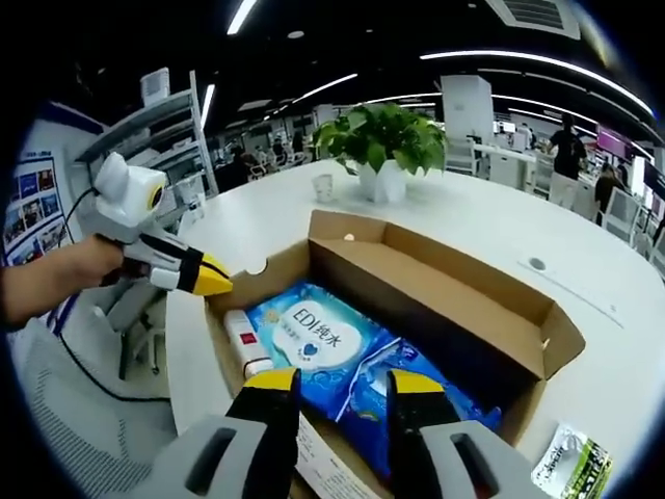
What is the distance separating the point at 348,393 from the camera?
150 mm

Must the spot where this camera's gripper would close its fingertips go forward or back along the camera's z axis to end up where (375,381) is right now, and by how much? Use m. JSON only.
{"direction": "forward", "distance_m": 0.022}

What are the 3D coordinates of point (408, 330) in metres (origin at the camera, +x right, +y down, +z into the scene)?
(0.059, 0.055, 0.182)

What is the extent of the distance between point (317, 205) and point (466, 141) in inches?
113.17

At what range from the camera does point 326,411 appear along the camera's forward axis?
144 millimetres

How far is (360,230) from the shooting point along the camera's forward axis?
339 mm

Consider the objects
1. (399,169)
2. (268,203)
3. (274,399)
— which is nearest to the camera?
(274,399)

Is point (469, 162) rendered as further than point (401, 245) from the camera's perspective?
Yes

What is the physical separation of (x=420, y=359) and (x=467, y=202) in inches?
23.04

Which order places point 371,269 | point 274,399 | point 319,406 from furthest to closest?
1. point 371,269
2. point 319,406
3. point 274,399

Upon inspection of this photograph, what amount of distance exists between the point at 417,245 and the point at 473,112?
5.418 meters

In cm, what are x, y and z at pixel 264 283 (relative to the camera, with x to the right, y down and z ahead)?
(-9.6, 2.0, 26.1)

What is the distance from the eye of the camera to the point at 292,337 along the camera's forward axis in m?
0.224

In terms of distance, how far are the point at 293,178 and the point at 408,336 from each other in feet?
3.878

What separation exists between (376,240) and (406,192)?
1.287ft

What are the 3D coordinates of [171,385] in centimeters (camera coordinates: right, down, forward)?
(-23.4, 16.2, 20.2)

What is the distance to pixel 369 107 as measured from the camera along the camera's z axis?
0.414m

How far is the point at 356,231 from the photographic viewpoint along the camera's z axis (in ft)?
1.105

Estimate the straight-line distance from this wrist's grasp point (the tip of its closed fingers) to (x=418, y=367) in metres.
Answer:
0.055

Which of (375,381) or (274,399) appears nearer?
(274,399)

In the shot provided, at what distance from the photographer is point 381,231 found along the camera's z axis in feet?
1.216

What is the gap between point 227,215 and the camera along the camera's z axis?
0.782m

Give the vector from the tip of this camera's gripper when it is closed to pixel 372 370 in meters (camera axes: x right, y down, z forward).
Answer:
(0.013, 0.027, 0.033)

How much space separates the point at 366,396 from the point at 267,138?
21.426ft

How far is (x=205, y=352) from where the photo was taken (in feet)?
0.820

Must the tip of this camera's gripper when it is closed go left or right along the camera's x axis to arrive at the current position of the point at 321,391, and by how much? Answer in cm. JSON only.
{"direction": "left", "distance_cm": 2.8}

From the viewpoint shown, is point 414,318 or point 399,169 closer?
point 414,318
